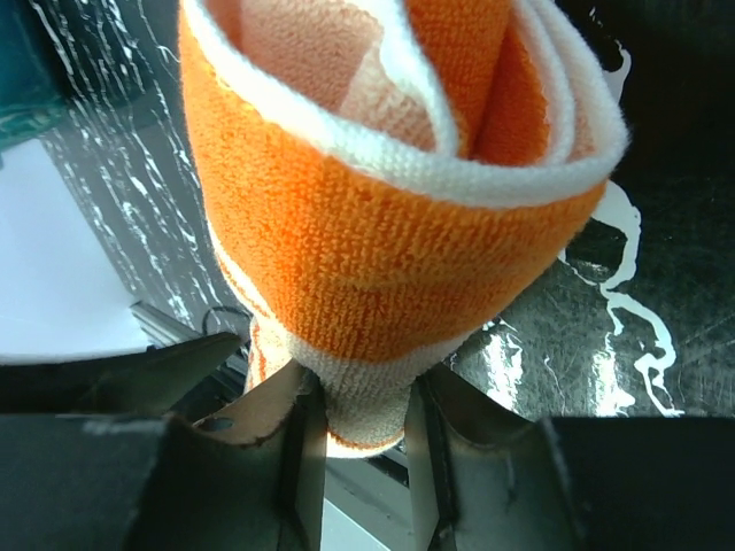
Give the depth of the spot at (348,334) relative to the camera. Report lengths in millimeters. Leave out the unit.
82

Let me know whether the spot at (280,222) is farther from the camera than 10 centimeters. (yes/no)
No.

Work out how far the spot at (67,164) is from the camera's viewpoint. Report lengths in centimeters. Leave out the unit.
56

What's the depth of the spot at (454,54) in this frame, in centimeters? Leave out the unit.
7

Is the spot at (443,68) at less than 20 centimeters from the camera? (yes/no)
Yes.

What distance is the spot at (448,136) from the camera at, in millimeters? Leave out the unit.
70

